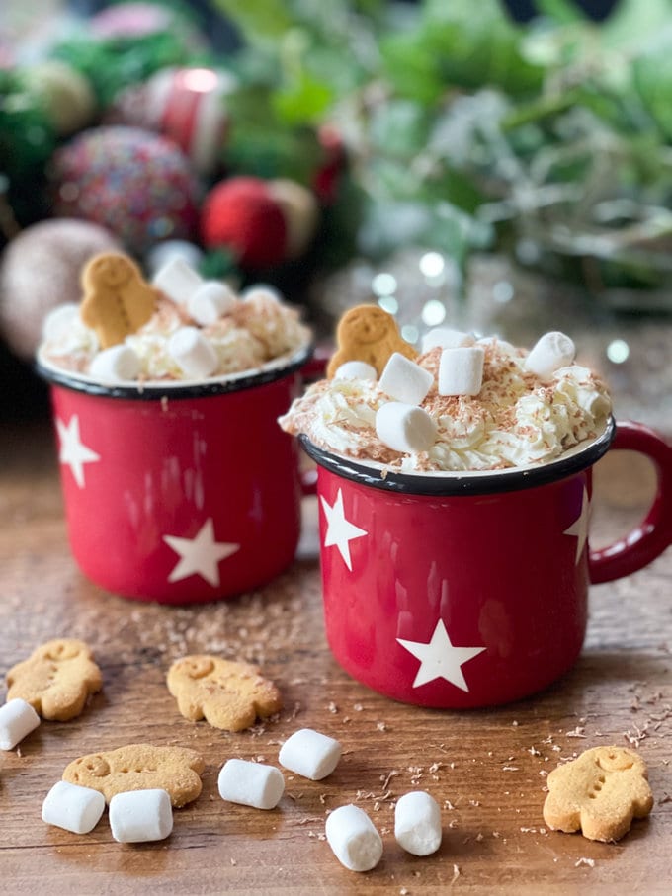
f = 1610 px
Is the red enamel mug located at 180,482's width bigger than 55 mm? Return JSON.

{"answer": true}

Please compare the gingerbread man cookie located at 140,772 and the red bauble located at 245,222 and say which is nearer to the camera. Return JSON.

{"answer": "gingerbread man cookie"}

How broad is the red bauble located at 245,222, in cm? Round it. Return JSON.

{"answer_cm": 4}

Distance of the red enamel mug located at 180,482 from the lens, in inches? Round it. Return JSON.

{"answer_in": 20}

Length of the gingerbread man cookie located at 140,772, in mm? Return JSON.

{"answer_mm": 37}

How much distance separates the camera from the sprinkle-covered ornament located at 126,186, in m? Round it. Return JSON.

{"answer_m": 0.69}

